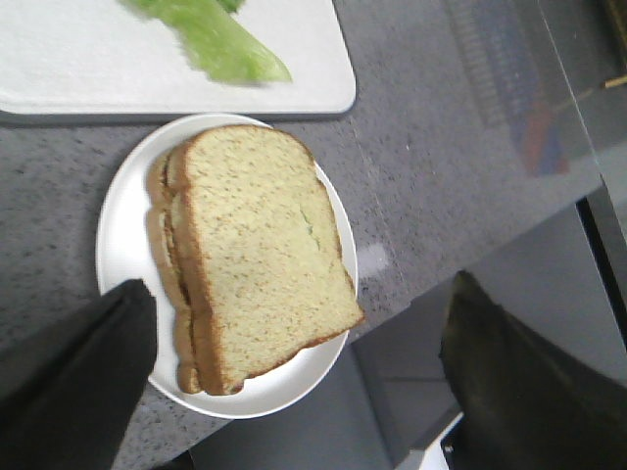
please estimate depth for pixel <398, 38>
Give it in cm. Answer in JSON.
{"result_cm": 52.4}

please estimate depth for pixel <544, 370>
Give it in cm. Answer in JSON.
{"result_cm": 7.5}

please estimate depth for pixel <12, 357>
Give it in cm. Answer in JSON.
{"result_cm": 6.9}

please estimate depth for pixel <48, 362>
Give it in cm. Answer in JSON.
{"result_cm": 6.9}

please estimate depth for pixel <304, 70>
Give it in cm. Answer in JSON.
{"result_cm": 39.4}

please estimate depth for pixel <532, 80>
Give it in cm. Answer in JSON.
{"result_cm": 78.1}

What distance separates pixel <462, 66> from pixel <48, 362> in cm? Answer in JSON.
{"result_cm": 62.9}

